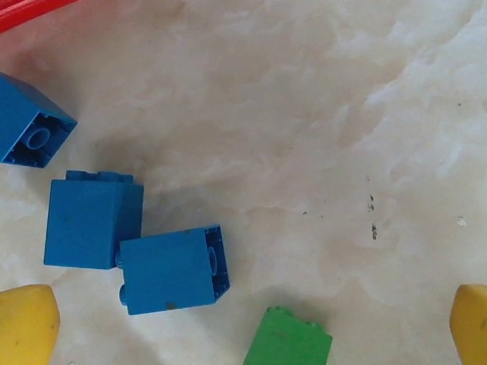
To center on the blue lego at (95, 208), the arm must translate left.
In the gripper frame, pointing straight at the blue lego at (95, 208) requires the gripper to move down.
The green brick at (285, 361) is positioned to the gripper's right.
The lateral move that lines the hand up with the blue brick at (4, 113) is 11.9 centimeters to the left.
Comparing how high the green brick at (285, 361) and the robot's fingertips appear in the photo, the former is lower.
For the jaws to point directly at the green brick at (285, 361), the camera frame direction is down.
